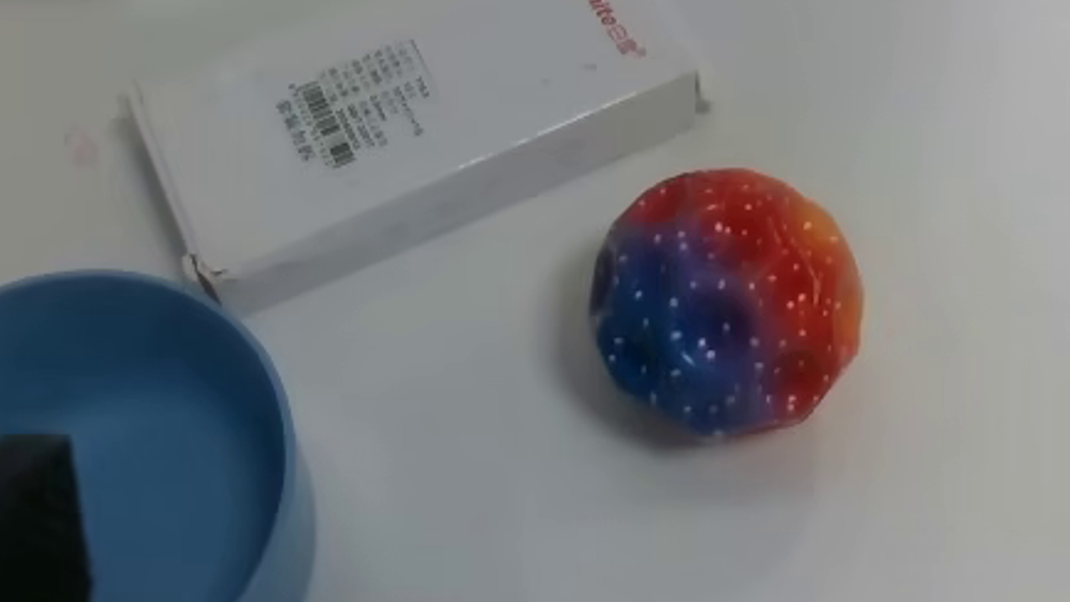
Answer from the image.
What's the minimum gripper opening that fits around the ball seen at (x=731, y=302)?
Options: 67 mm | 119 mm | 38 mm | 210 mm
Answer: 67 mm
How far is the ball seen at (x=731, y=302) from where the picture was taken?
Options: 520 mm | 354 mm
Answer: 354 mm
